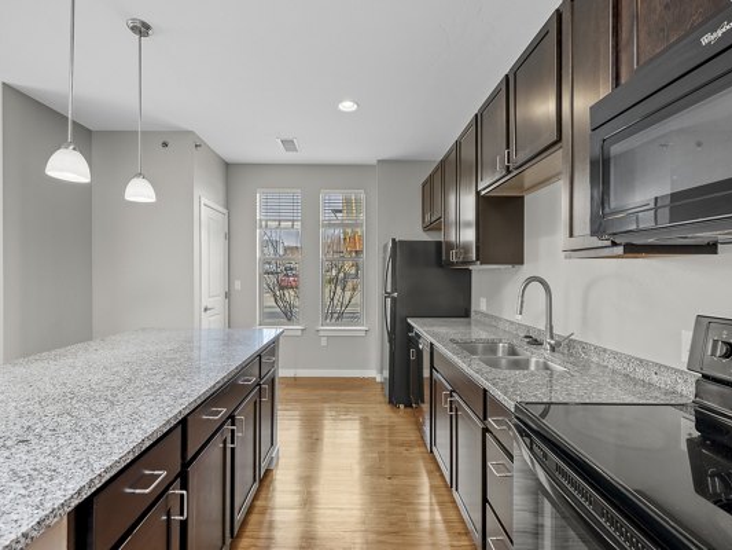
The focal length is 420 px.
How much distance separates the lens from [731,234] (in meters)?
1.07

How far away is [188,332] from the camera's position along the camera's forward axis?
9.36 ft

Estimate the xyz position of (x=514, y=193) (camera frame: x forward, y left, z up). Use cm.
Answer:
(286, -99, 55)

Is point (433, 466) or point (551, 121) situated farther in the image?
point (433, 466)

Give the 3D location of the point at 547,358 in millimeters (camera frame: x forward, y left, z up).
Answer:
(2230, -944, -433)

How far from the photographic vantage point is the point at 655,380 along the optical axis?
1643 mm

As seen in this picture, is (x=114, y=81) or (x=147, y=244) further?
(x=147, y=244)

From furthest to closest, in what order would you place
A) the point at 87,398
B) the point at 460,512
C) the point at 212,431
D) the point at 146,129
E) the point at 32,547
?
the point at 146,129, the point at 460,512, the point at 212,431, the point at 87,398, the point at 32,547

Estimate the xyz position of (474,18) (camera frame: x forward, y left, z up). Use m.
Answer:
(2.29, -0.58, 1.38)

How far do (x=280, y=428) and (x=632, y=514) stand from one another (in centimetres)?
319

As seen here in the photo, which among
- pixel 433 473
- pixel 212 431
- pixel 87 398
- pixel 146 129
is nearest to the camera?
pixel 87 398

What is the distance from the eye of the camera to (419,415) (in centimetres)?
395

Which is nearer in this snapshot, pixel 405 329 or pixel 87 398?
pixel 87 398

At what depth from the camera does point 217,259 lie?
4862 millimetres

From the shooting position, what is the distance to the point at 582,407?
1.37 m

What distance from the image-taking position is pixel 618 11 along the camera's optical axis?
53.6 inches

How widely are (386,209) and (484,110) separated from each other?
242 centimetres

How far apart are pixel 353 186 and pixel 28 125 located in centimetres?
325

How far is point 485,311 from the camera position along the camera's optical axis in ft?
12.4

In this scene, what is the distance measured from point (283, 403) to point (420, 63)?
3297 mm

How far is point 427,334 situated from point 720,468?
221cm

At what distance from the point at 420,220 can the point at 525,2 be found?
3.04m

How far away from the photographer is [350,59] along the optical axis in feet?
8.86
